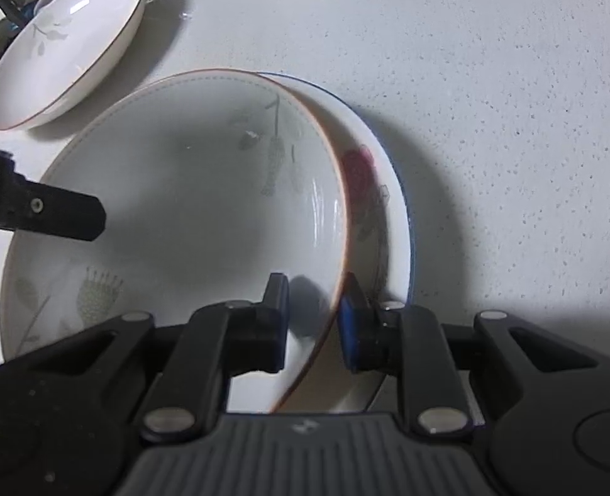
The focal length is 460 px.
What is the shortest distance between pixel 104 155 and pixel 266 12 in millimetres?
155

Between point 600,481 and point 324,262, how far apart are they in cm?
11.6

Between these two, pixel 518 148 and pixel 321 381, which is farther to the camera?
pixel 518 148

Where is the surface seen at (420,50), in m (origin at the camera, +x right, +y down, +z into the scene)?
(0.062, -0.103, 0.225)

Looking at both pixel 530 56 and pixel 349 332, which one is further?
pixel 530 56

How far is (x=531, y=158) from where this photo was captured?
18.3 centimetres

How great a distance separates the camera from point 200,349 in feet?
0.258

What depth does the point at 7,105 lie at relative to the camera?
33.3 centimetres

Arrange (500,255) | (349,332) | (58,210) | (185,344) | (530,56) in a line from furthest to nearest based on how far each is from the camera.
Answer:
(530,56) → (500,255) → (58,210) → (349,332) → (185,344)

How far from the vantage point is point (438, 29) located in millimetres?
226

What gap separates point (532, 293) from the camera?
16.4 centimetres

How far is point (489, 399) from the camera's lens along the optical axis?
80mm

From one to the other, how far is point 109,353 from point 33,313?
0.499 feet

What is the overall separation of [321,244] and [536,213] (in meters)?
0.091

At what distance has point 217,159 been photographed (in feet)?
0.650

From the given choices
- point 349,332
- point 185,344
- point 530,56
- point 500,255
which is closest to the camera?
point 185,344

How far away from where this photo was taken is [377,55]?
0.234 m

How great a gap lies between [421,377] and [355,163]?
0.315 ft

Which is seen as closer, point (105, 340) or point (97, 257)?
point (105, 340)

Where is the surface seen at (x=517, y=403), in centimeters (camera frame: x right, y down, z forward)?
(3.1, 2.4, 6.1)

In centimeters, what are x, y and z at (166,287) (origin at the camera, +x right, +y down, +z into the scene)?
(-5.9, 1.8, 19.5)

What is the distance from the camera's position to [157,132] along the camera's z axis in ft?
0.661

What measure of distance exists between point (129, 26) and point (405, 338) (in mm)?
293
